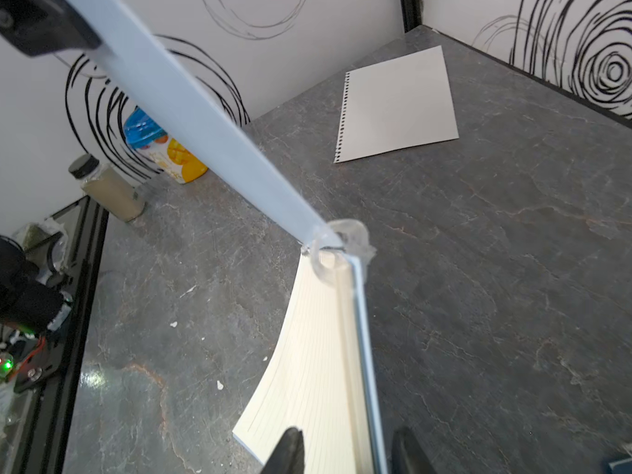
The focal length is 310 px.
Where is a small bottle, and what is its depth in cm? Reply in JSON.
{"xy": [102, 182], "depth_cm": 49.5}
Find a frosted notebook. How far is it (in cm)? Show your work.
Position in the image: (398, 109)
Opposite edges: (341, 114), (450, 91)
Size in pixels = √((450 − 341)² + (114 − 91)²) = 111 px
Real size ≈ 17.5 cm
Depth = focal length × real size / size in pixels = 310 × 17.5 / 111 = 48.9 cm
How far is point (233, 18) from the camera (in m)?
0.562
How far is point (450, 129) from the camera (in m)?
0.424
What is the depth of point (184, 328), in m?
0.379
